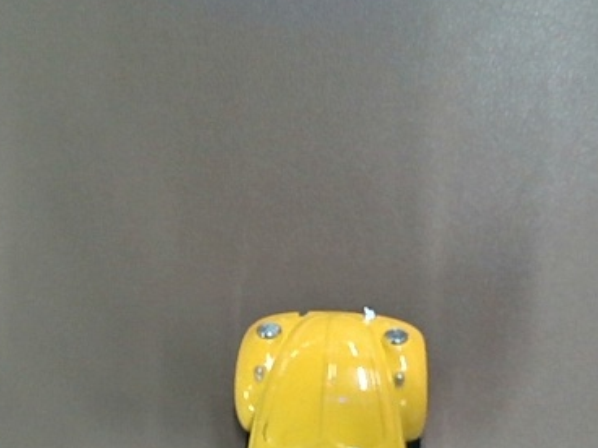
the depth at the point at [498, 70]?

165 millimetres

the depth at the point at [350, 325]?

145 millimetres

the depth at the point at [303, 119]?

172 millimetres

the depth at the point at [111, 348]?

176 millimetres

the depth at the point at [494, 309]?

162 millimetres

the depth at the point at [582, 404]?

157 millimetres

